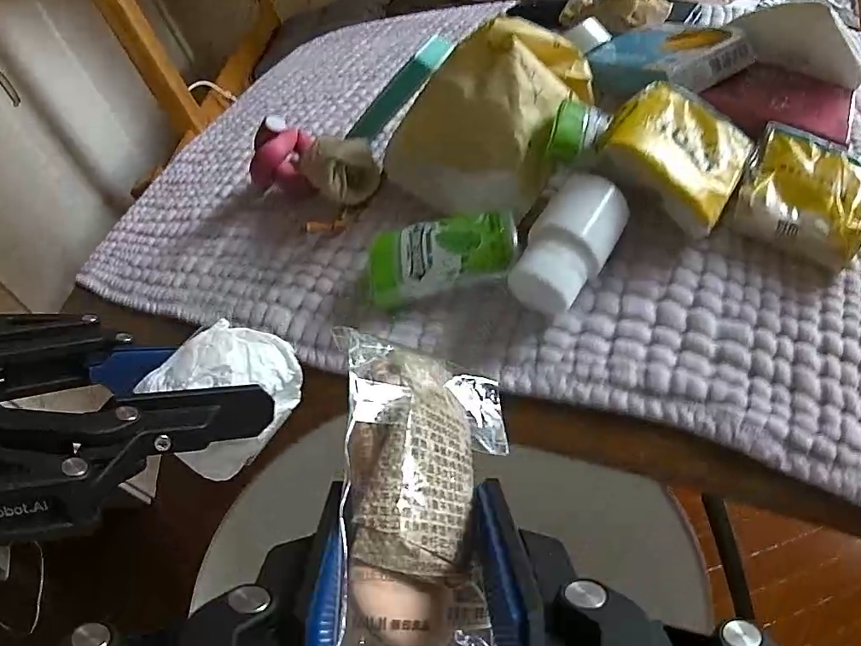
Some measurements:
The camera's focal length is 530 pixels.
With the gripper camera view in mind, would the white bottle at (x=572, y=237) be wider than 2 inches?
Nope.
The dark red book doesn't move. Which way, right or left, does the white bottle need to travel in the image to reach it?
Right.
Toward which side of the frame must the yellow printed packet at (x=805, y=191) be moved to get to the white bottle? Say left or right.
Left.
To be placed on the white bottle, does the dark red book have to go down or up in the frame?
Down.
